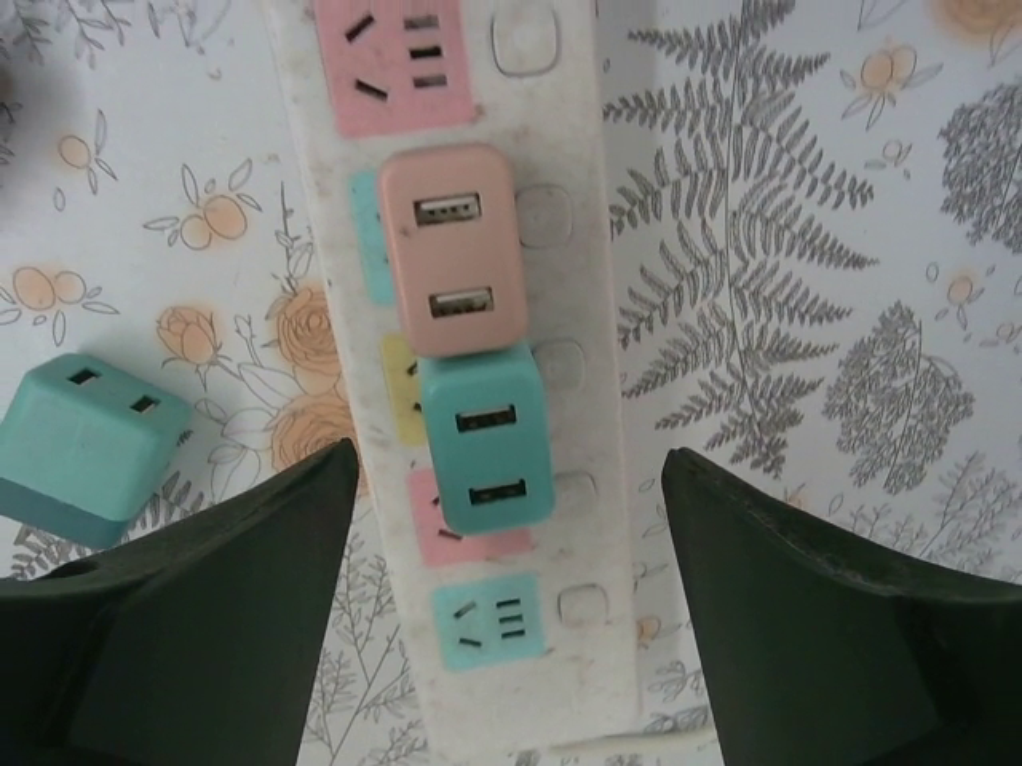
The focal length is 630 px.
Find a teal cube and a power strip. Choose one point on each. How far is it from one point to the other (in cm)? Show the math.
Teal cube: at (90, 434), depth ≈ 17.5 cm
Power strip: at (516, 615), depth ≈ 20.5 cm
Offset across the image ≈ 13.5 cm
Depth offset = 20.5 - 17.5 = 3.0 cm
Distance = sqrt(offset across the image^2 + depth offset^2) = sqrt(13.5^2 + 3.0^2) = 13.8 cm
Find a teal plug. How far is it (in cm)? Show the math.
Location: (484, 399)
Opposite edges: (431, 450), (546, 431)
Apparent size = sqrt((546 - 431)^2 + (450 - 431)^2) = 117 px
Real size ≈ 2.5 cm
Depth = focal length * real size / apparent size = 630 * 2.5 / 117 = 13.5 cm
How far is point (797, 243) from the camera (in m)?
0.20
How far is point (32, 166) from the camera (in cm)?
17.5
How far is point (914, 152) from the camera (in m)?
0.20
